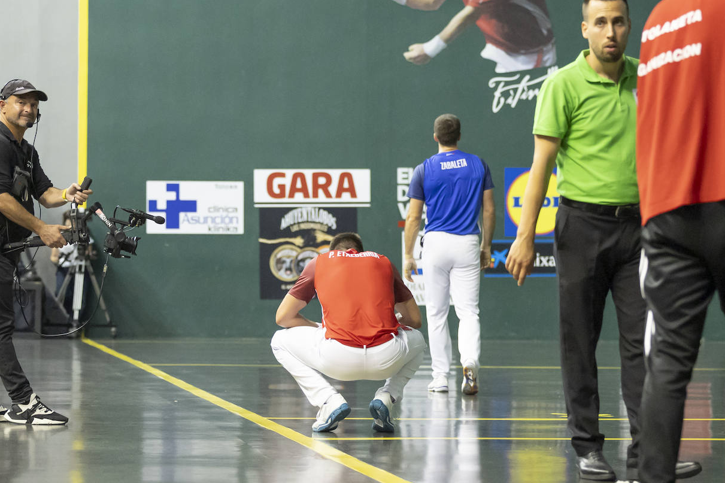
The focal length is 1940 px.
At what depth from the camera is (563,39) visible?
74.0 feet

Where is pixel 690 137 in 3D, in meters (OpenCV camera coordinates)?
(0.93, -0.29, 5.48)

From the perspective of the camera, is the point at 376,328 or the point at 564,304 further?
the point at 376,328

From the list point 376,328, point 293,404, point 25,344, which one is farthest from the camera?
point 25,344

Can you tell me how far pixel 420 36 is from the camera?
22.5 metres

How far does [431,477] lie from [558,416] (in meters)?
3.57

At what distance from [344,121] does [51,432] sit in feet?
42.3

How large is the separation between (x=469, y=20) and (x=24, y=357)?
760 cm

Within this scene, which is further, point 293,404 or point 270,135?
point 270,135

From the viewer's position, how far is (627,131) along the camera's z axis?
24.9 feet

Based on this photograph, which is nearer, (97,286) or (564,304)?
(564,304)

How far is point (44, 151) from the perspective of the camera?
23717mm

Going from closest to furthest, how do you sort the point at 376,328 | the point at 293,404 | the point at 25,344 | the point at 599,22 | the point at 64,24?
the point at 599,22
the point at 376,328
the point at 293,404
the point at 25,344
the point at 64,24

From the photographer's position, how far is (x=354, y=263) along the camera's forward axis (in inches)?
385

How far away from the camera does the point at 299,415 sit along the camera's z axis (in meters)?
11.2

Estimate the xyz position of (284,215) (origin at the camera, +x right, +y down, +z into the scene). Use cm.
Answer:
(-90, -30, 2239)

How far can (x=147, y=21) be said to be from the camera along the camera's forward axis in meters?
22.4

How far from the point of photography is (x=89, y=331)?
22.0m

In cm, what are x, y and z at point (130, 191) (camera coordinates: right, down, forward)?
(-267, -57, 2236)

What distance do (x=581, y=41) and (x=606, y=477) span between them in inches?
603

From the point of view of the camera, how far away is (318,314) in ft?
74.3

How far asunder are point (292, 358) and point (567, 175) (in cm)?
272

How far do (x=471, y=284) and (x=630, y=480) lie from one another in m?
6.12
